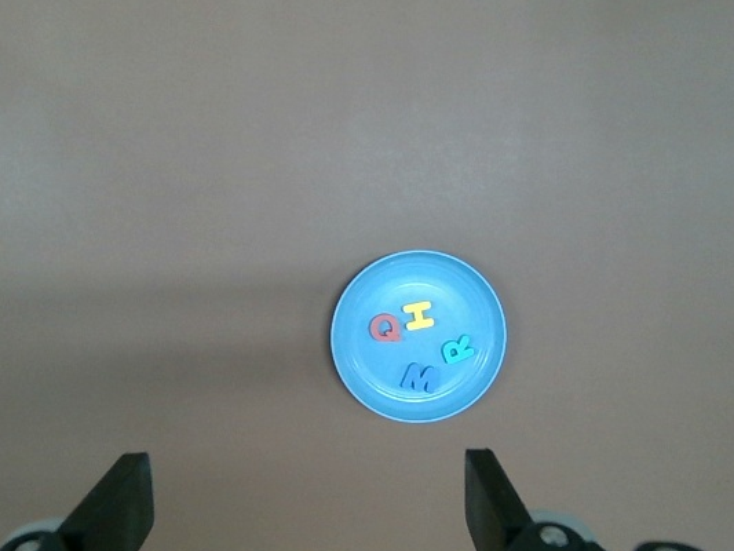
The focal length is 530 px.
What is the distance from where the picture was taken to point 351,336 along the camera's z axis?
0.614 meters

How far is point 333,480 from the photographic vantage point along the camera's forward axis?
63.9 cm

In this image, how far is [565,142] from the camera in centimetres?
61.0

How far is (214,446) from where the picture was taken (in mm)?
628

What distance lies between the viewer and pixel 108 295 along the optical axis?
603 mm

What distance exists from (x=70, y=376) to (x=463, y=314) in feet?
1.523

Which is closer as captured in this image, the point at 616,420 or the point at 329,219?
the point at 329,219

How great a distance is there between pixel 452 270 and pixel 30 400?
20.32 inches

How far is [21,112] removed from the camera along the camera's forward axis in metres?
0.577

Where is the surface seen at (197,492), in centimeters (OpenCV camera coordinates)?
(-20.3, 26.0, 63.3)

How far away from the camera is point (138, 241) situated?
0.598 meters

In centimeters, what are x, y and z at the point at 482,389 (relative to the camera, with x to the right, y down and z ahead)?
(13.0, 12.9, 61.2)

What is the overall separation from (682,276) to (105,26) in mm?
718

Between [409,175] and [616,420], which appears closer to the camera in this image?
[409,175]

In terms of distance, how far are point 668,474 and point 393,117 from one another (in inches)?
21.21

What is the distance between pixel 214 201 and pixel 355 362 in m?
0.245

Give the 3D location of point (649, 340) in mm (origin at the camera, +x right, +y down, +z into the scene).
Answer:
(332, 77, 640)

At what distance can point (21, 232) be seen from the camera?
590 mm

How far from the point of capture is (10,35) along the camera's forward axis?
0.567m

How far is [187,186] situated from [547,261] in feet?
1.381
